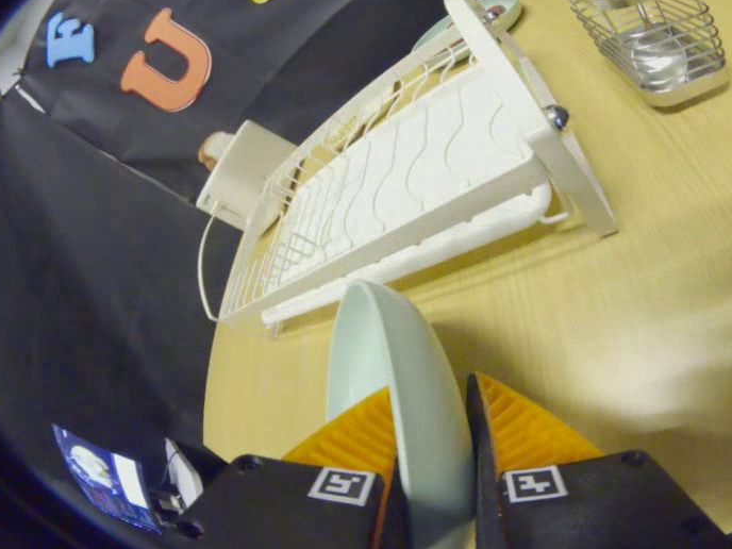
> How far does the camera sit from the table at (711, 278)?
10.3 centimeters
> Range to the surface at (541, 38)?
27.1 centimeters
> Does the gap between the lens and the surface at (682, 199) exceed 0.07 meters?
yes
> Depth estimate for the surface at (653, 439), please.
10.0 centimeters
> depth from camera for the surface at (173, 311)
98.3 centimeters
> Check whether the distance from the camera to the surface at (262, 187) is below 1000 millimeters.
yes
